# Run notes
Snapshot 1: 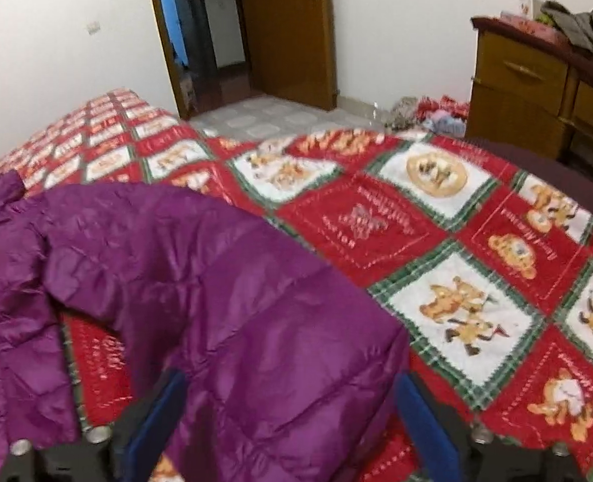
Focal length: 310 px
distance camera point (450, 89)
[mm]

approximately 1329 mm

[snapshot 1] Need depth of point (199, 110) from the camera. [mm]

approximately 2479 mm

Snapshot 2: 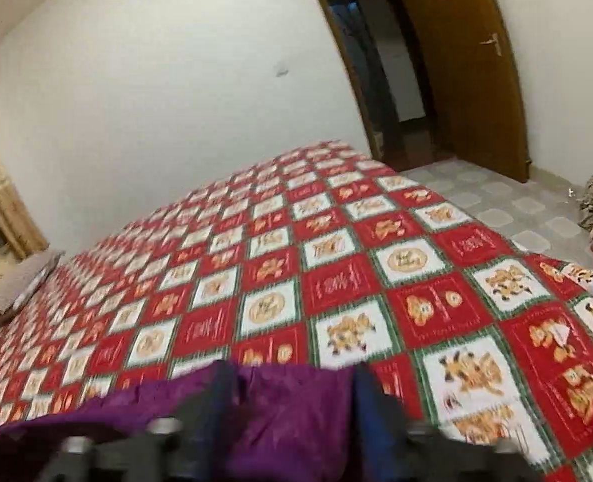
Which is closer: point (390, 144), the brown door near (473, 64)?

the brown door near (473, 64)

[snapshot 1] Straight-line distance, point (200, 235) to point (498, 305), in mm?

approximately 206 mm

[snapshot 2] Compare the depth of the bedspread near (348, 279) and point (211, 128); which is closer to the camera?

the bedspread near (348, 279)

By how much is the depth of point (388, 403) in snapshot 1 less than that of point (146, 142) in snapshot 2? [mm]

1810 mm

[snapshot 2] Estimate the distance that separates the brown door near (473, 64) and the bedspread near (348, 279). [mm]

approximately 2147 mm

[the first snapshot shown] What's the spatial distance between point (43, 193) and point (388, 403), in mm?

approximately 463 mm

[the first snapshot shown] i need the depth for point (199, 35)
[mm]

approximately 3078 mm

